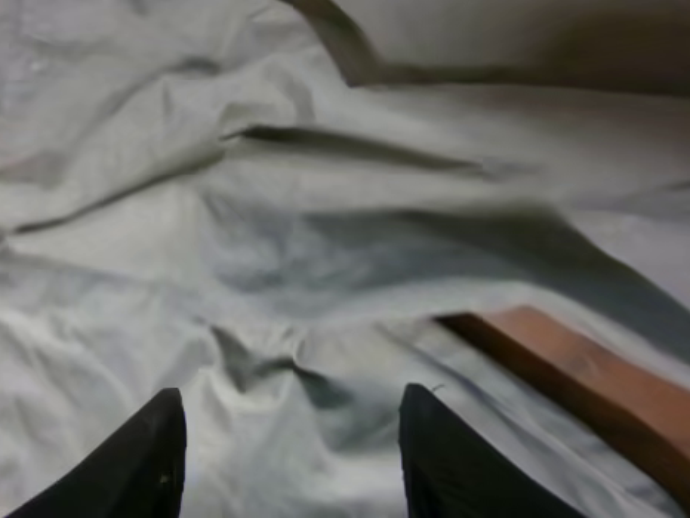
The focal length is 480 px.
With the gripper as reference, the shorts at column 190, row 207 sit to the left.
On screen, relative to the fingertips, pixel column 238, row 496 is lower.
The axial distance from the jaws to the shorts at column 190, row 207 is 19.8 cm.
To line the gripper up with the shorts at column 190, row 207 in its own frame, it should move 6.0 cm to the left and 2.5 cm down.
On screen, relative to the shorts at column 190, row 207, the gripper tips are lower.
